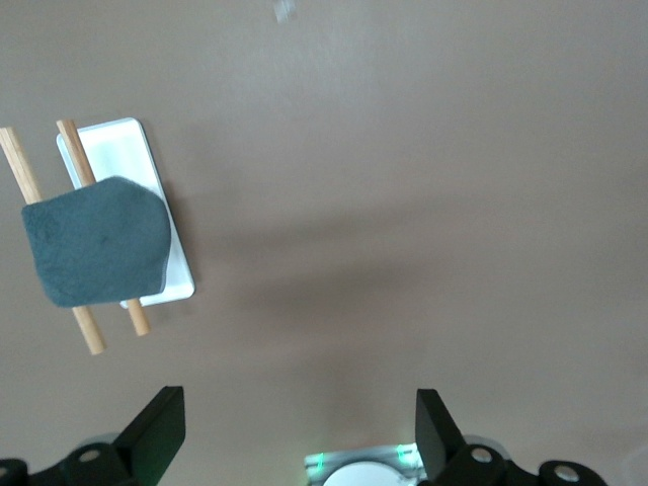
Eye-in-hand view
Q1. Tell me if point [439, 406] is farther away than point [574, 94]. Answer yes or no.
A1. No

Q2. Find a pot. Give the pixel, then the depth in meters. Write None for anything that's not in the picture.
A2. None

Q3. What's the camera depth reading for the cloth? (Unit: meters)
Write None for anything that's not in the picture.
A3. Roughly 0.400 m

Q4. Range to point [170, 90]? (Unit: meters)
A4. Roughly 0.470 m

